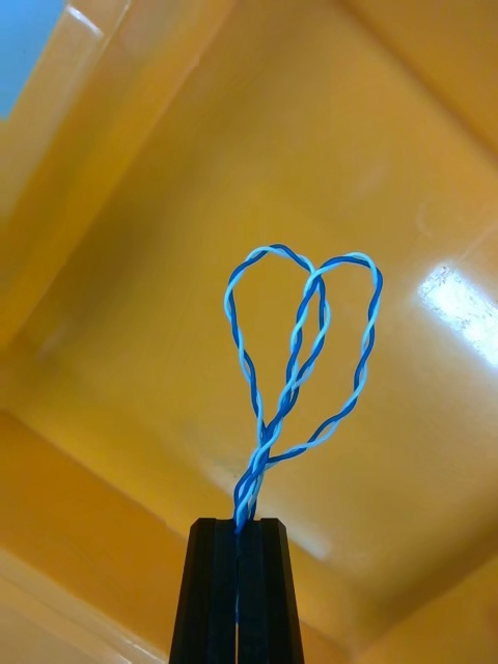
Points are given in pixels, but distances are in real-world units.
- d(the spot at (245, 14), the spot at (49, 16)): 8.5 centimeters.
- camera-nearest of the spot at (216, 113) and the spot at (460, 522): The spot at (216, 113).
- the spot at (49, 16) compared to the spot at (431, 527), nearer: The spot at (49, 16).
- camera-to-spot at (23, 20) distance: 17.6 centimeters.
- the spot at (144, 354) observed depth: 22.1 centimeters.
